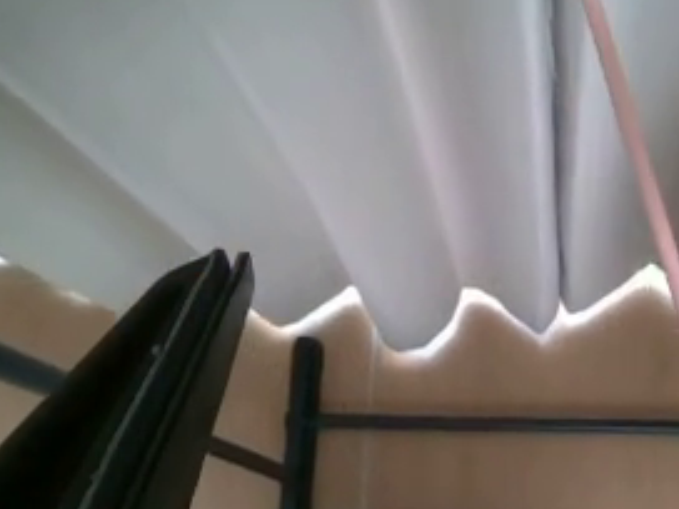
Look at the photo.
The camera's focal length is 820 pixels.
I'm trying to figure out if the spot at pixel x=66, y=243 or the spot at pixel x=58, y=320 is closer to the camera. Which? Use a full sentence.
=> Of the spot at pixel x=58, y=320 and the spot at pixel x=66, y=243, the one nearer the lens is the spot at pixel x=66, y=243.
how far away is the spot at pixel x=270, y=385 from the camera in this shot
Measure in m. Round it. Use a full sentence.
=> The camera sees the spot at pixel x=270, y=385 at a depth of 1.23 m.
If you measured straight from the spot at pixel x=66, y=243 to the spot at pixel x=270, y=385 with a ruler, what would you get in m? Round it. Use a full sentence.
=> The distance separating the spot at pixel x=66, y=243 and the spot at pixel x=270, y=385 is roughly 0.34 m.
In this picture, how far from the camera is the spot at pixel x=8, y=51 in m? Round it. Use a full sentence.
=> The distance between the camera and the spot at pixel x=8, y=51 comes out to 0.67 m.
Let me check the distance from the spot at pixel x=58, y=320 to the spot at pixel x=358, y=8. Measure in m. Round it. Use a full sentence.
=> The distance separating the spot at pixel x=58, y=320 and the spot at pixel x=358, y=8 is roughly 0.92 m.
